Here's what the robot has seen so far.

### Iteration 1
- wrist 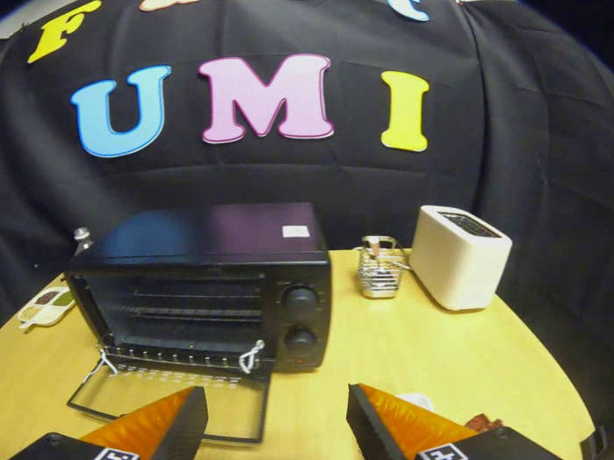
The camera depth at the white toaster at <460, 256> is 40.6 centimeters.
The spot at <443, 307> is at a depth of 47.1 centimeters.
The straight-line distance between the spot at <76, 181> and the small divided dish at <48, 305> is 43.5 centimeters.

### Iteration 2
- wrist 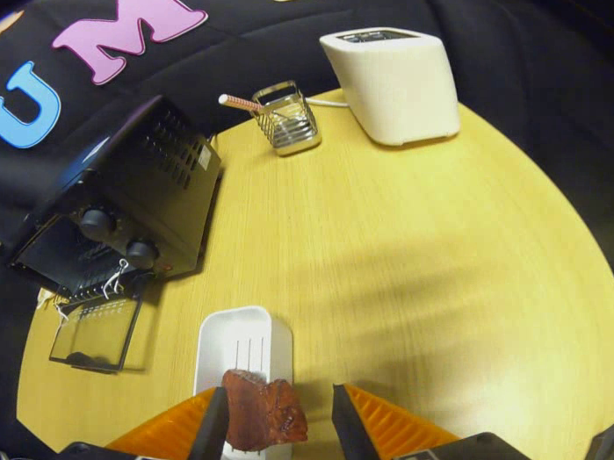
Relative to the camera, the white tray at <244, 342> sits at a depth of 23.1 centimeters.
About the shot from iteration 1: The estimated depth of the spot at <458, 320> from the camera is 43.1 centimeters.

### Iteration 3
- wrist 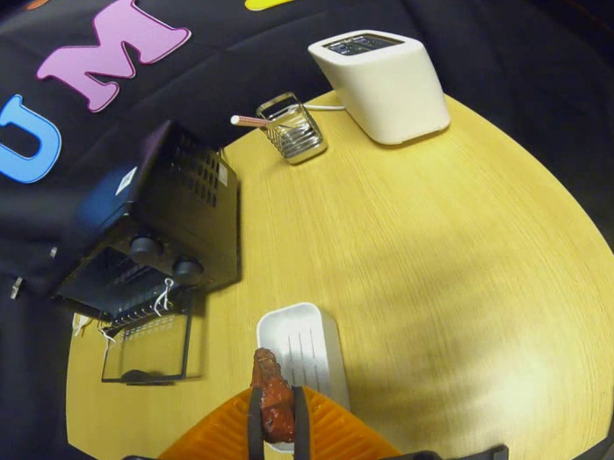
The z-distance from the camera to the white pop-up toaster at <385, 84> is 26.4 centimeters.
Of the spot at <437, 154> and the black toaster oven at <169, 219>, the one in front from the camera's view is the black toaster oven at <169, 219>.

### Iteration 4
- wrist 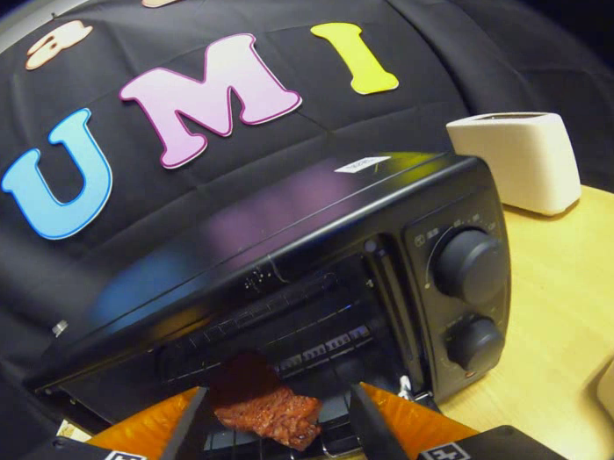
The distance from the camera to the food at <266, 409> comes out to 13.7 centimeters.

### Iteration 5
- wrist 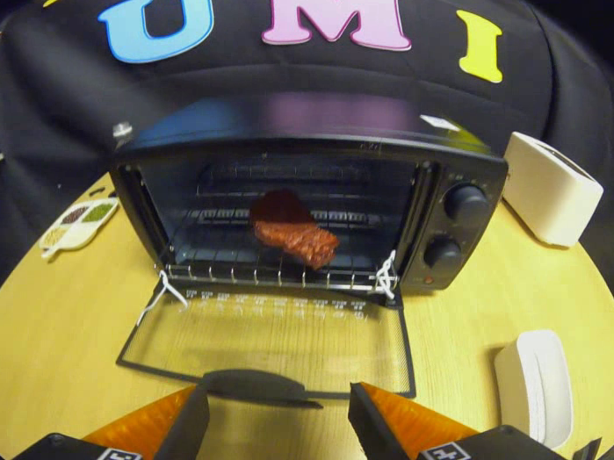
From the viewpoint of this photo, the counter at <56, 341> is 23.5 centimeters away.
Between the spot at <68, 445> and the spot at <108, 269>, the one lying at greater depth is the spot at <108, 269>.
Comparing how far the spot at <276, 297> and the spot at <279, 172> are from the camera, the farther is the spot at <279, 172>.

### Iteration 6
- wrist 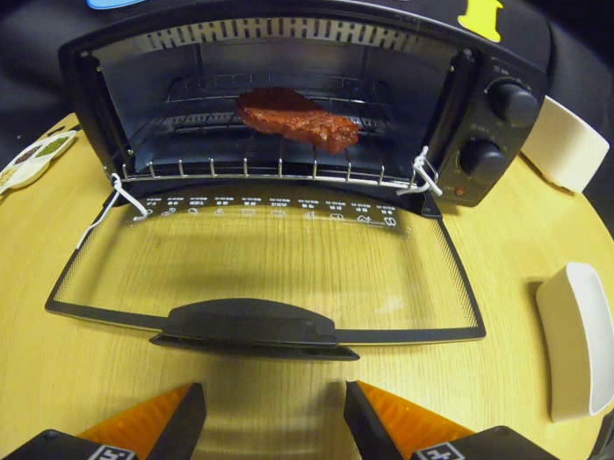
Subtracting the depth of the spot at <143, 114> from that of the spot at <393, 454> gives -14.4 centimeters.
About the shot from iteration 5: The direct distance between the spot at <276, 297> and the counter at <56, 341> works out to 30.1 centimeters.
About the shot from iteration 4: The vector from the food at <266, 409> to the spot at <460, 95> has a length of 102.6 centimeters.
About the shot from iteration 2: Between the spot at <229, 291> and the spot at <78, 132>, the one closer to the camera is the spot at <229, 291>.
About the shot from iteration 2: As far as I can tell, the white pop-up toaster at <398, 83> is 24.8 centimeters from the camera.
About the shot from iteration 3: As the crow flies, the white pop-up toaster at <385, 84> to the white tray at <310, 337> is 31.0 centimeters.
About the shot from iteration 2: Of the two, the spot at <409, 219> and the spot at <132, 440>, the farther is the spot at <409, 219>.
